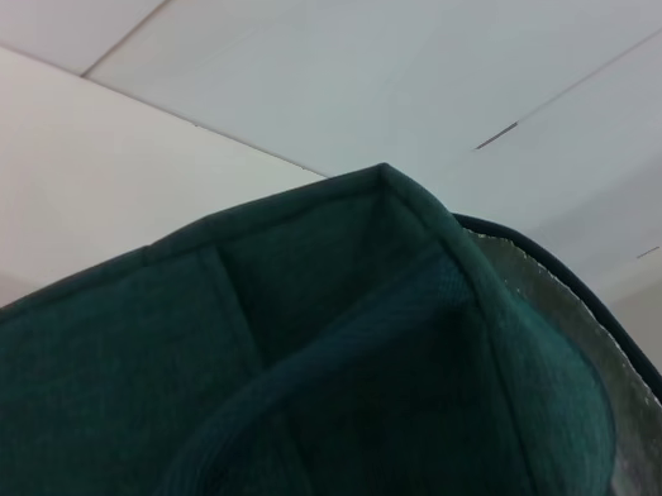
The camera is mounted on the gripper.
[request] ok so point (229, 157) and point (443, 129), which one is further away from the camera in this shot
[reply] Point (443, 129) is more distant.
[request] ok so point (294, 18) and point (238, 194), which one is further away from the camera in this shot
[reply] Point (238, 194) is more distant.
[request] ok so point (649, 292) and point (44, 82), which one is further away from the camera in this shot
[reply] Point (649, 292) is more distant.
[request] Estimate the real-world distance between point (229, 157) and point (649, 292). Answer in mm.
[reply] ~1276 millimetres
